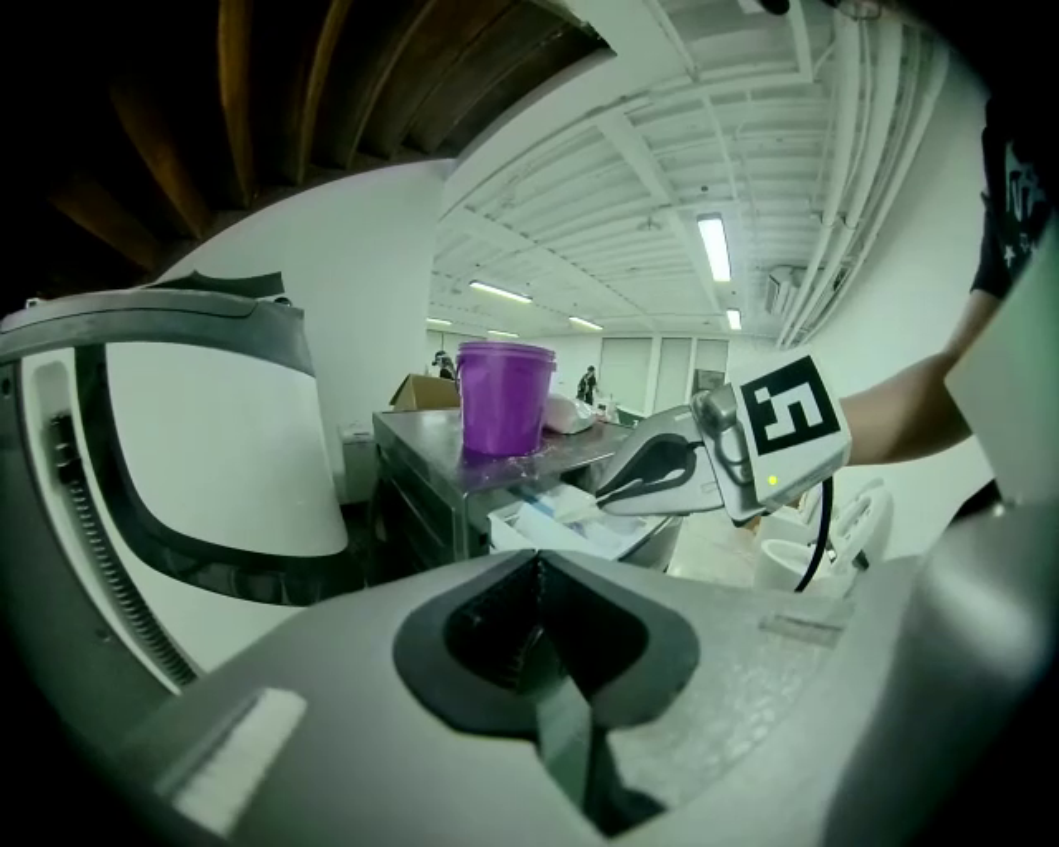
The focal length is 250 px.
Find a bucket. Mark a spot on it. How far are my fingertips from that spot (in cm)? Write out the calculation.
Where the fingertips would meet: at (548, 540), depth ≈ 11.0 cm
Bucket: at (505, 399), depth ≈ 35.7 cm
Forward = object depth - fingertip depth = 35.7 - 11.0 = 24.7 cm
Right of the fingertips ≈ -4.6 cm
Down from the fingertips ≈ -9.1 cm
Total distance = √(forward² + right² + down²) = √(24.7² + (-4.6)² + (-9.1)²) = 26.7 cm
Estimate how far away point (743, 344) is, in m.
4.046
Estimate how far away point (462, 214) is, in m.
2.019
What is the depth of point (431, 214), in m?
1.318
